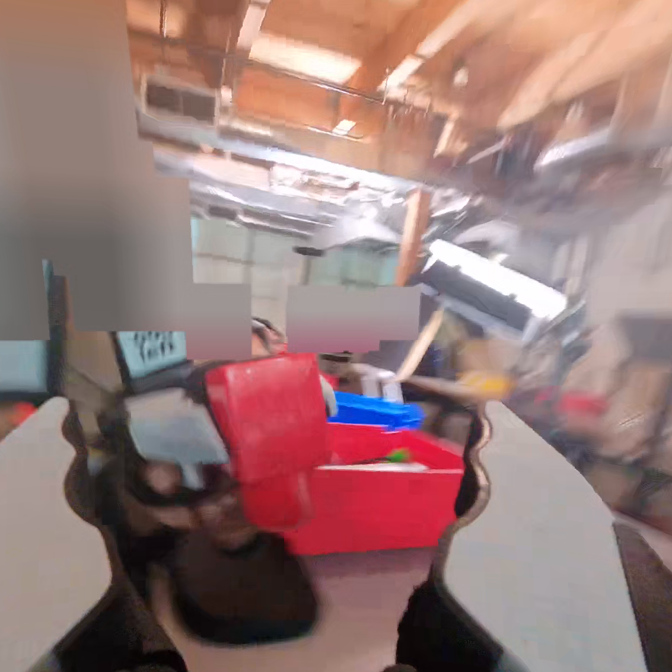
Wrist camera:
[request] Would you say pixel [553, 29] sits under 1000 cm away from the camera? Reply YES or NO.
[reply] YES
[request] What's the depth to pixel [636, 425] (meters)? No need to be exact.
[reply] Approx. 2.18 m
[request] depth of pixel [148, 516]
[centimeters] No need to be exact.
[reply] Approx. 35 cm
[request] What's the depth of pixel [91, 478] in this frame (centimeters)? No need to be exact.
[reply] Approx. 32 cm
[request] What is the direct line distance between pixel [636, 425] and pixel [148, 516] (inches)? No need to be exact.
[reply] Approx. 91 in
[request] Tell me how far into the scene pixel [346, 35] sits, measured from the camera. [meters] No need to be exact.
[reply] Approx. 4.65 m
